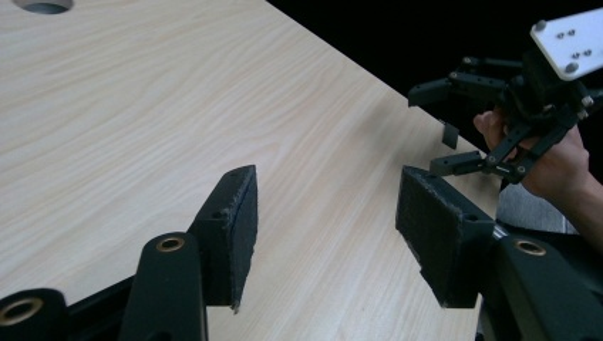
What's the depth of point 110,76 in this frame?
A. 66.2 cm B. 43.4 cm C. 28.4 cm D. 101.1 cm
C
What's the depth of point 17,318 in this frame?
A. 5.0 cm B. 3.0 cm C. 1.8 cm
A
What's the depth of point 57,57 in this frame?
A. 27.5 cm B. 14.3 cm
A
What's the depth of point 377,182 in this frame?
A. 32.2 cm B. 144.7 cm C. 306.8 cm D. 68.3 cm
A
What's the depth of point 56,154 in this frame?
A. 22.5 cm B. 9.8 cm C. 34.1 cm D. 14.8 cm
A
